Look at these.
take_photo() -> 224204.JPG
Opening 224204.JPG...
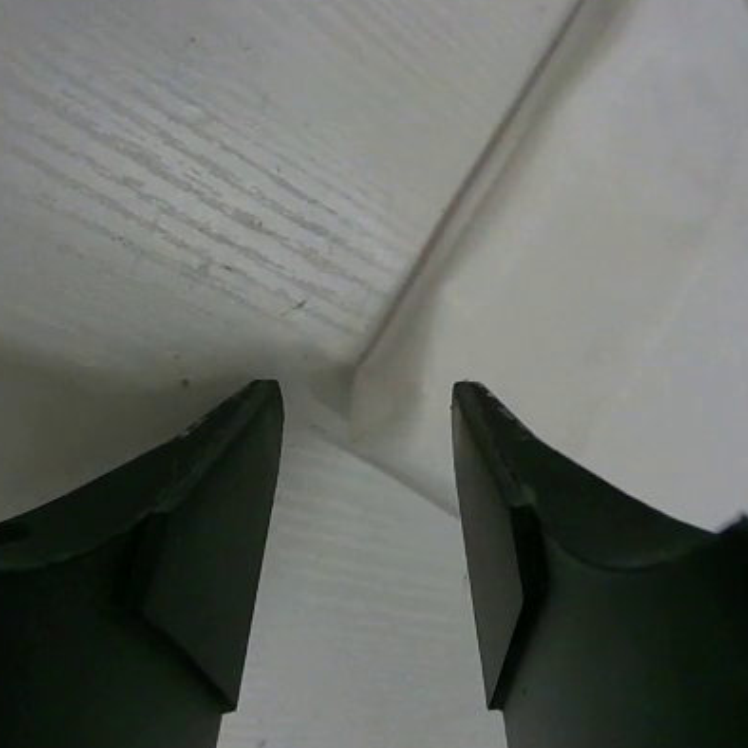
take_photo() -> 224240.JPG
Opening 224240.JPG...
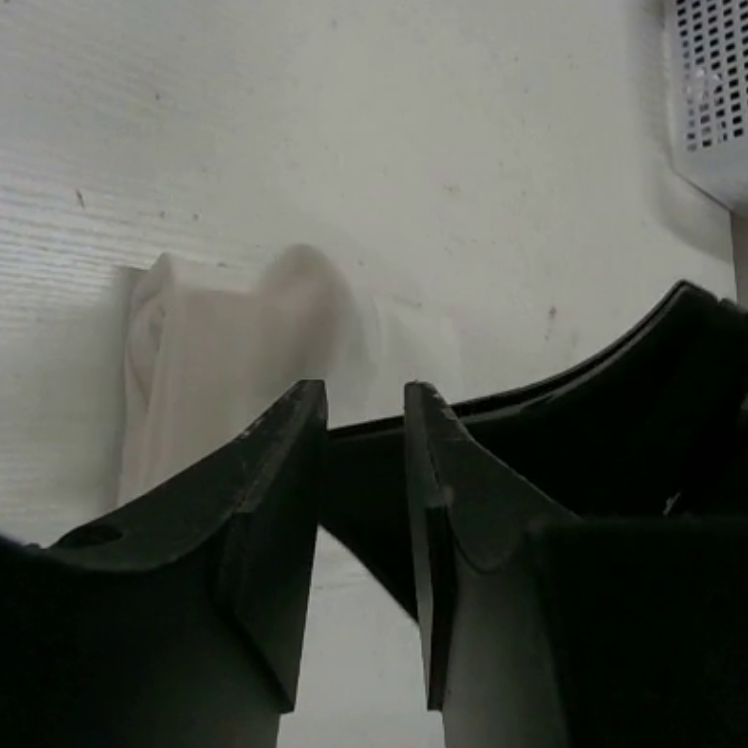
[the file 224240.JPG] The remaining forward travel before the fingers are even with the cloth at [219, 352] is eight centimetres.
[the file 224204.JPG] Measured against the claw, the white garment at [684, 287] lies right.
